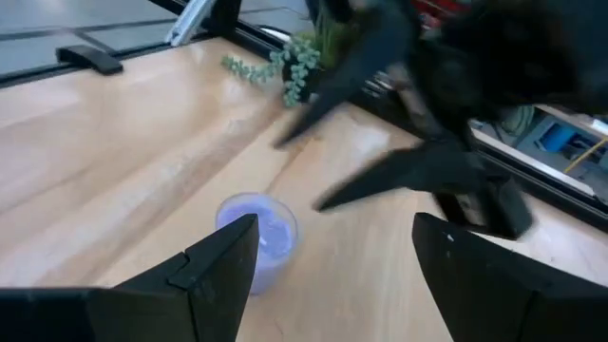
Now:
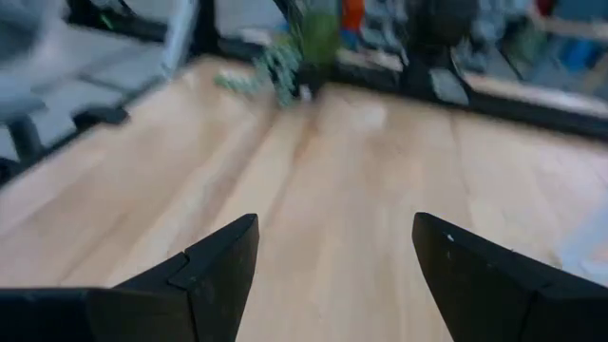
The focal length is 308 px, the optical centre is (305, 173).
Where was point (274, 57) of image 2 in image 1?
[291, 51]
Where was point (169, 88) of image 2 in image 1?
[173, 52]
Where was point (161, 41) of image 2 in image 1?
[177, 9]
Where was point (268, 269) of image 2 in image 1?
hidden
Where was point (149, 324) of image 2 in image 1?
on the gripper
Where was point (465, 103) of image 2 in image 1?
hidden
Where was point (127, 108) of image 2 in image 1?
[123, 61]
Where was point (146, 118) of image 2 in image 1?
[141, 75]
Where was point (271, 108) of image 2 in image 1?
[274, 102]
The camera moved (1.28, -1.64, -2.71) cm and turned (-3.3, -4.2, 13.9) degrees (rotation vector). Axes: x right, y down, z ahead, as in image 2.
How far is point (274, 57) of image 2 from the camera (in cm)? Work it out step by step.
Same point in image 1: (291, 51)
Lens distortion: small
Without the rotation = (291, 51) rotated by (3.3, 4.2, -13.9) degrees = (282, 35)
Parallax in y = 35 - 57 = -22 px
Pixels from centre = 35 - 173 = -138 px
Depth = (focal length · move down - pixels from centre · move ahead) / parallax = (308 · (-1.64) - (-138) · (-2.71)) / (-22) = (-505.12 - 373.98) / (-22) = -879.1 / (-22) = 40.0 cm
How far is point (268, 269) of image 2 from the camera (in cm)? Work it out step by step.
Same point in image 1: hidden, so can't triangulate
Depth by eye ≈ 23.7 cm
